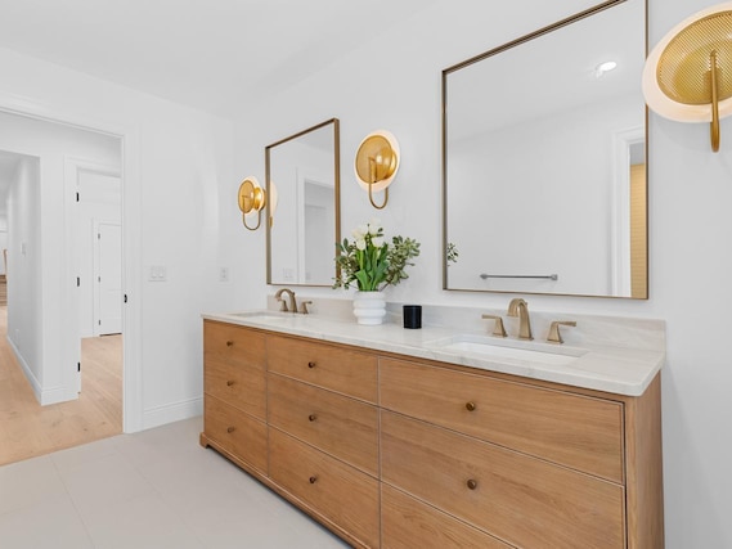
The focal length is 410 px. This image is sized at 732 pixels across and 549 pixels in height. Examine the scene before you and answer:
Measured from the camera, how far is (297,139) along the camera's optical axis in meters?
2.75

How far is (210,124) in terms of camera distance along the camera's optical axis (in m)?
3.30

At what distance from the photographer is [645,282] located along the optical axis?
1.37m

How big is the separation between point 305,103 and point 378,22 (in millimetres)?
789

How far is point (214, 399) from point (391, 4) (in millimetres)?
2391

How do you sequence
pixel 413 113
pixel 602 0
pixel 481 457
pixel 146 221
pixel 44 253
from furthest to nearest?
pixel 44 253, pixel 146 221, pixel 413 113, pixel 602 0, pixel 481 457

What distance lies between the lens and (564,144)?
156 centimetres

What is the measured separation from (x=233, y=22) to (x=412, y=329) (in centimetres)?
181

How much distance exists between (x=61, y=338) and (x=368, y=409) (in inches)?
131

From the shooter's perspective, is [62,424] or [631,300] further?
[62,424]

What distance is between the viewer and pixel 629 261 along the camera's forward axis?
140cm

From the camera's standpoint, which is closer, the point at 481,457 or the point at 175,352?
the point at 481,457

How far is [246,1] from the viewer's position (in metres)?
1.95

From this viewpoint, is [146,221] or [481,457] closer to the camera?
[481,457]

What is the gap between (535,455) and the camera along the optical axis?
3.58 feet

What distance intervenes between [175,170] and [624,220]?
116 inches

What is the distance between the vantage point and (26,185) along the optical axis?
13.5 ft

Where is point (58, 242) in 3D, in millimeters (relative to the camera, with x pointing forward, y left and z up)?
(3581, 2682, 280)

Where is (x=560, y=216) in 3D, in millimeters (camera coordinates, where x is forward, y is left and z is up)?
(1570, -753, 224)

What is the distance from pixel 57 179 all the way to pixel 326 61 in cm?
273

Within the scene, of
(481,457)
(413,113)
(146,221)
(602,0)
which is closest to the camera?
(481,457)

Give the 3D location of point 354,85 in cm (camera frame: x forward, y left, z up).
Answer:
(238, 7, 110)

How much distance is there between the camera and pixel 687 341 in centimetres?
130
